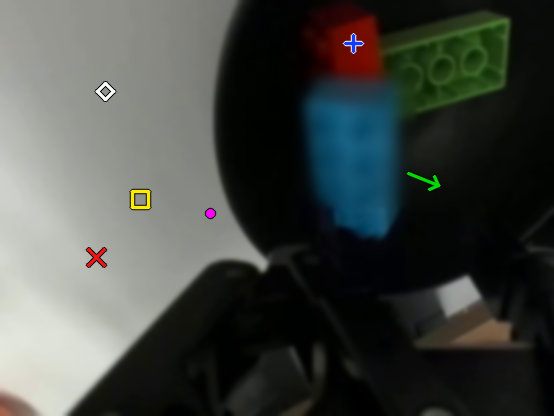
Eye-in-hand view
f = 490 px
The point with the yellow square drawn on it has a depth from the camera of 24.1 cm.
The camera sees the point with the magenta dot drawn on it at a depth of 25.3 cm.
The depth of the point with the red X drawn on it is 25.1 cm.
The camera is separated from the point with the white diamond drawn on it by 21.3 cm.
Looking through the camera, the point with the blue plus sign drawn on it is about 19.0 cm away.
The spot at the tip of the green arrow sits 25.5 cm from the camera.
